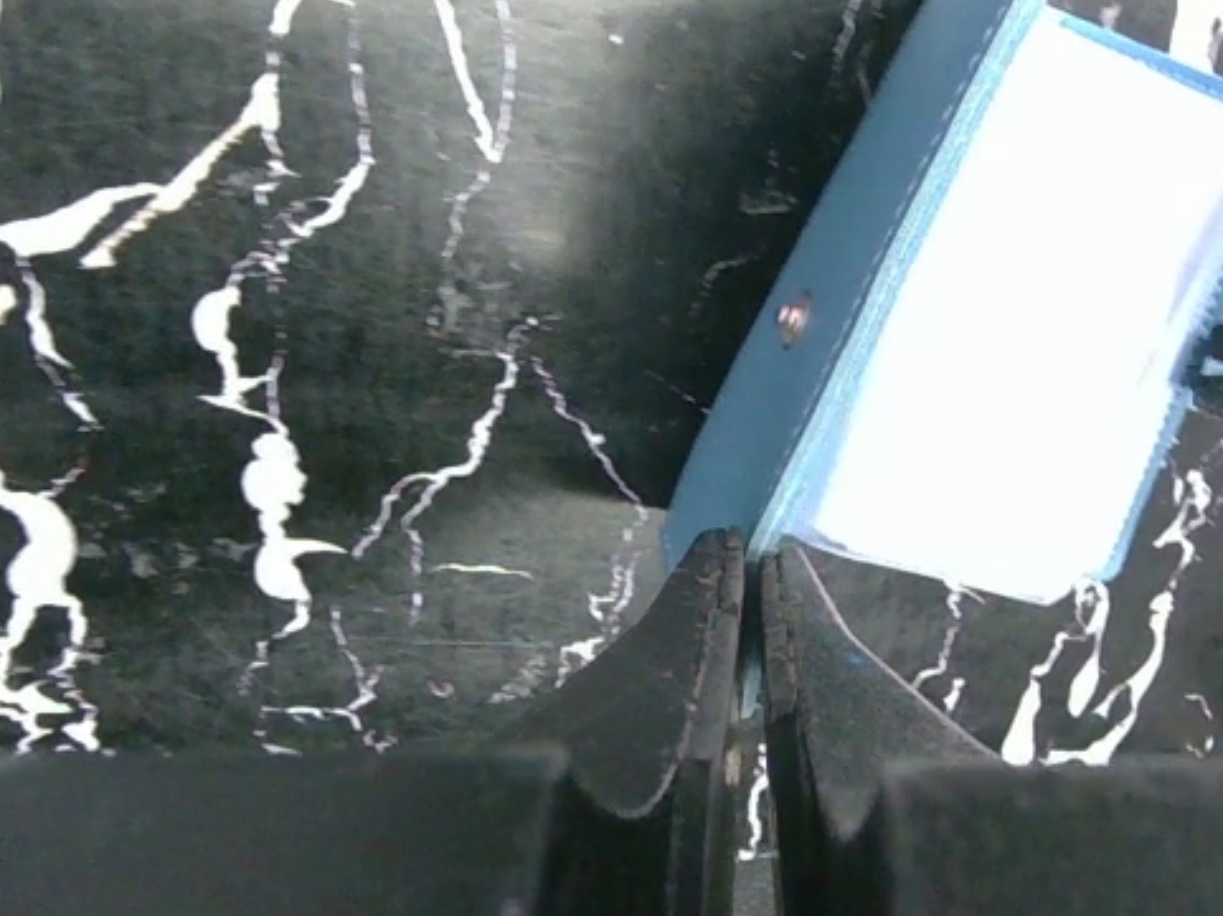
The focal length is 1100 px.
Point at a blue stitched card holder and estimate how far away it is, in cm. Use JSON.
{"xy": [947, 412], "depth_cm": 19.0}
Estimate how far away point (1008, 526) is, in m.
0.20
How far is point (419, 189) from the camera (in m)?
0.17
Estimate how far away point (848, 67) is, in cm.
18.4
